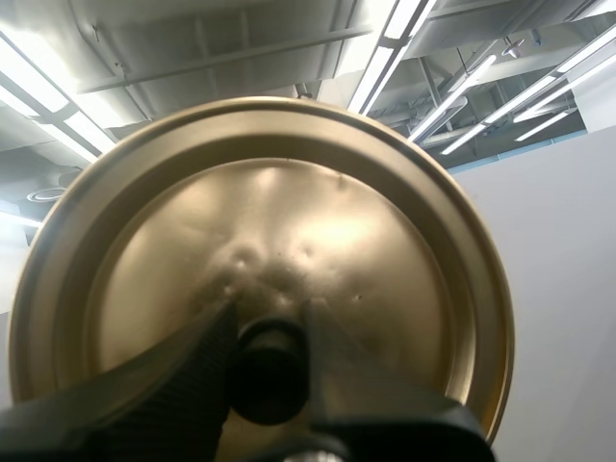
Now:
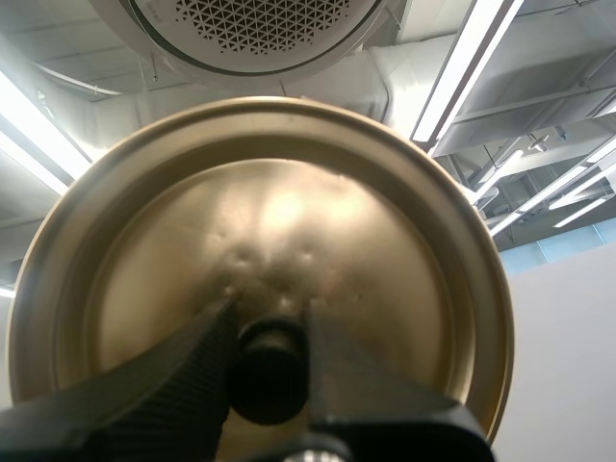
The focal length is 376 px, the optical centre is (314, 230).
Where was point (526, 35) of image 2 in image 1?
out of view
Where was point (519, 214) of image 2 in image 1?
[484, 126]
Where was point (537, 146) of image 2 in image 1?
[511, 52]
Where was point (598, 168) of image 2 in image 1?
[565, 80]
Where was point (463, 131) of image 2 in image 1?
[438, 29]
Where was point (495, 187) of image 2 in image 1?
[463, 96]
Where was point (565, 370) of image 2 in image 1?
[514, 260]
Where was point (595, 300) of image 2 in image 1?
[551, 195]
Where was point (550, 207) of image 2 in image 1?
[514, 120]
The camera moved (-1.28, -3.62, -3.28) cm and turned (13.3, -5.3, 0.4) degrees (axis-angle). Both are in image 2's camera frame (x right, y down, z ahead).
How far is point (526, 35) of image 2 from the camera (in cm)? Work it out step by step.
In image 1: out of view, so can't triangulate
Depth ≈ 203.0 cm
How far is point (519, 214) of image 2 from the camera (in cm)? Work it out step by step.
In image 1: (484, 126)
Lens distortion: small
With the camera's turn undone = (484, 126) rotated by (-13.3, 5.3, -0.4) degrees = (520, 212)
Parallax in y = 212 - 214 = -2 px, too small to triangulate
Depth ≈ 466.1 cm
